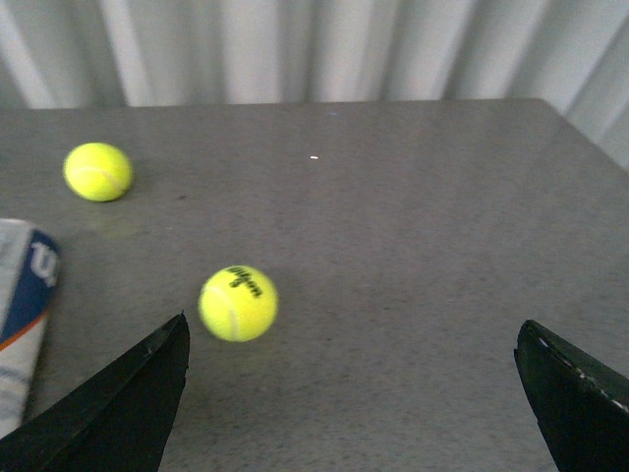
1. Which is more near to the fingers, the can or the yellow-green ball at column 239, row 297?
Pretty sure it's the yellow-green ball.
